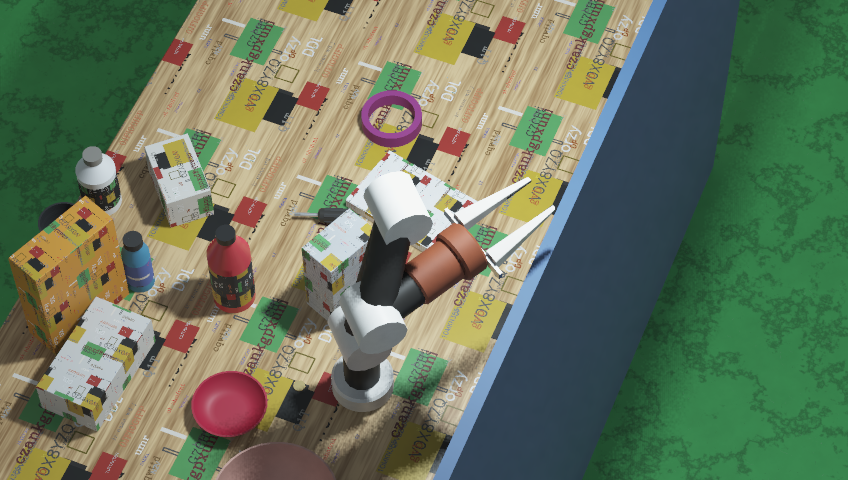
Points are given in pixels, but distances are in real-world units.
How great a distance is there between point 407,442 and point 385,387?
8.8cm

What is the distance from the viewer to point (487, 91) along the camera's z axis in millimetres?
3790

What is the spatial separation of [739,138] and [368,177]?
1.409m

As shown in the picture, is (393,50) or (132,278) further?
(393,50)

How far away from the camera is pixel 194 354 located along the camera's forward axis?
11.534ft

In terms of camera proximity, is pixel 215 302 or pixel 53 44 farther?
pixel 53 44

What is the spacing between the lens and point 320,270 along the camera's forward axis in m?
3.436

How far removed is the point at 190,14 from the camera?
12.752 ft

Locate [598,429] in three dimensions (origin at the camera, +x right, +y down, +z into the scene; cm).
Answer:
(33.3, 36.1, 441.1)

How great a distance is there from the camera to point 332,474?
10.908ft

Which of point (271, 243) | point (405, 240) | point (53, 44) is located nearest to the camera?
point (405, 240)

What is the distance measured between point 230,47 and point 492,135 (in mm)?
470

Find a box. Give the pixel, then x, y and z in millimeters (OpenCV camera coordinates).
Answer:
(179, 180), at (-382, -93, 3614)

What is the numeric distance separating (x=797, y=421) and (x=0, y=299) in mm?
1602

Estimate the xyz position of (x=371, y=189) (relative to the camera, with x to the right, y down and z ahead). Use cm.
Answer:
(-7.1, -6.8, 312.8)

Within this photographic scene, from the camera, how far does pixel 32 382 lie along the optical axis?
11.454ft

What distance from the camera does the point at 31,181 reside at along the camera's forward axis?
4818mm

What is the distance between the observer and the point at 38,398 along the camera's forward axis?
347.6cm
